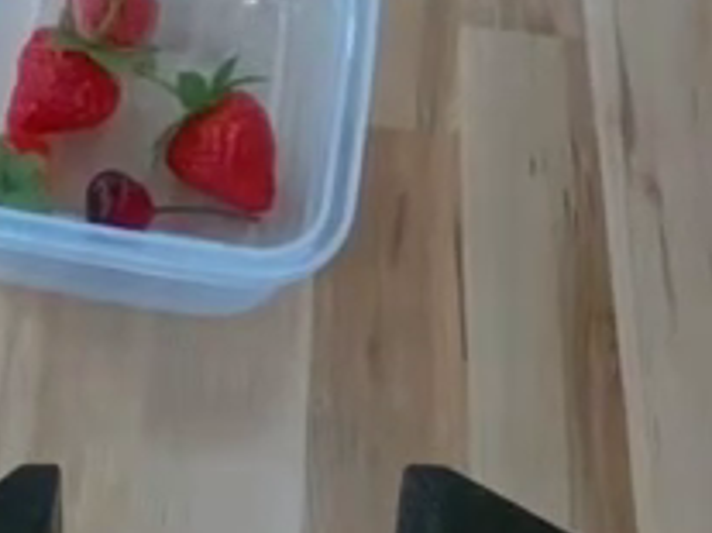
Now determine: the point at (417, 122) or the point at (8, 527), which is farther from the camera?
the point at (417, 122)
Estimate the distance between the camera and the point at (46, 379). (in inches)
11.2 in
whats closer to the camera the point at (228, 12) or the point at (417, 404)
the point at (417, 404)
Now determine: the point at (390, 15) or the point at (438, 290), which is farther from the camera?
the point at (390, 15)
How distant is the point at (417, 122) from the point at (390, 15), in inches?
1.7 in
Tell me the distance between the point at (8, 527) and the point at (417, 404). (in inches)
8.9 in
